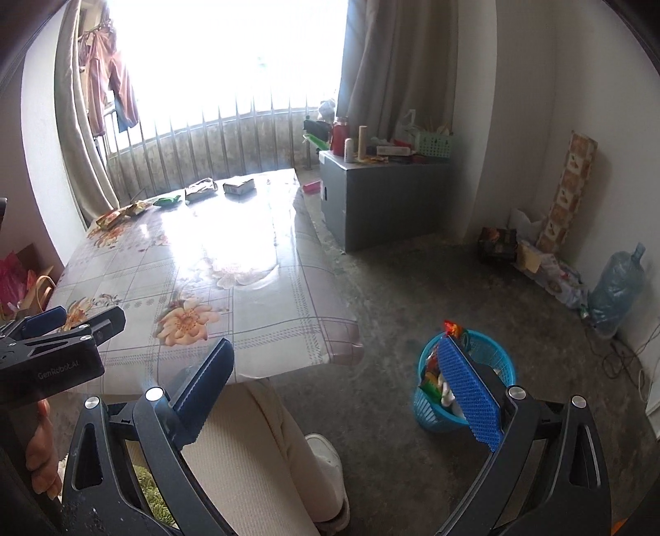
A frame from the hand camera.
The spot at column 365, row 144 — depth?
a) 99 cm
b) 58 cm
a
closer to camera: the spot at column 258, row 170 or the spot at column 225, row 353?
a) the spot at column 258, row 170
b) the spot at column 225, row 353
b
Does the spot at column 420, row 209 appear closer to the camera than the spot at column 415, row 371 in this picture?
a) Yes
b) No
b
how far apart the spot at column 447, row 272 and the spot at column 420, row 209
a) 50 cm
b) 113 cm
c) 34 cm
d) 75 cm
c
